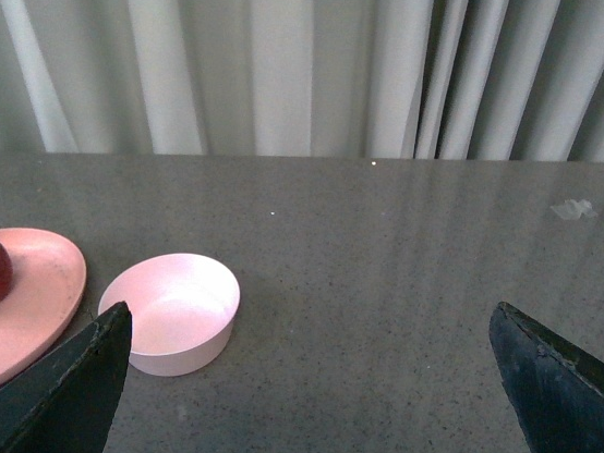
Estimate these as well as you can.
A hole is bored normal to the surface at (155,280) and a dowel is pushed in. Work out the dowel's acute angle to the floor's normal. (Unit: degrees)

About 70°

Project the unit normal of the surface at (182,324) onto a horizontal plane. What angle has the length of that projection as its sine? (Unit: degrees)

About 1°

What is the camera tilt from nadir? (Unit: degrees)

About 56°

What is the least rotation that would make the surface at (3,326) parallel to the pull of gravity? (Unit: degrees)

About 89°

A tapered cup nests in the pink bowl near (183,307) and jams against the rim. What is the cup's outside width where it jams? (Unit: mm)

About 114 mm

